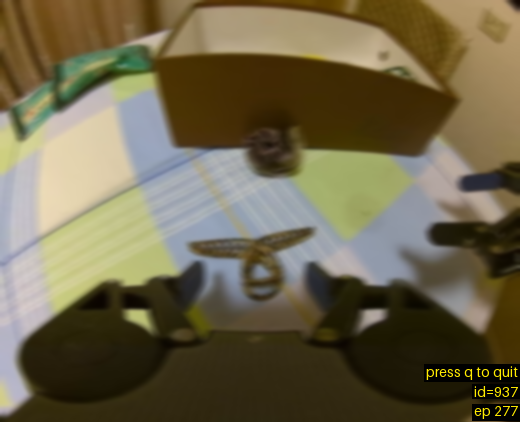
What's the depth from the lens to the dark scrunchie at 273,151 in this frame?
22.7 cm

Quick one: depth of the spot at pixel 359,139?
25.7 cm

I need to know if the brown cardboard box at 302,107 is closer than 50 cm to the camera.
Yes

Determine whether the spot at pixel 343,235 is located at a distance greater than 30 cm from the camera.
No

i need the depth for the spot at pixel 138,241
20.1 cm

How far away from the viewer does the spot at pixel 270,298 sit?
18.6 cm

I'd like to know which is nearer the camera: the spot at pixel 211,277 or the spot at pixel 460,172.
The spot at pixel 211,277

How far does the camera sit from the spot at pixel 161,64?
16.4 cm

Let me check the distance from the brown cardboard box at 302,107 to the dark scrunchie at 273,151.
5.2 cm

